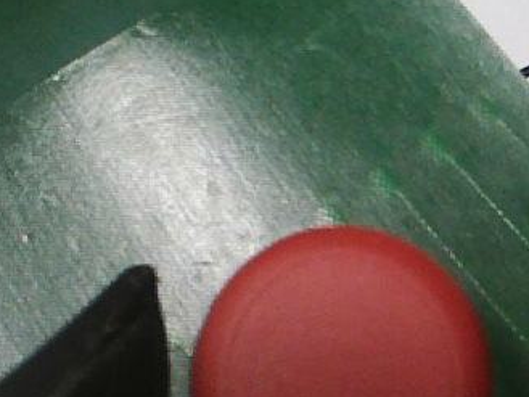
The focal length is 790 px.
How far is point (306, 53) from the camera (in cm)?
19.5
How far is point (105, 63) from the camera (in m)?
0.193
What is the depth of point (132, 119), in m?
0.188
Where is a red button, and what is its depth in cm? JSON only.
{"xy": [341, 359], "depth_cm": 11.2}
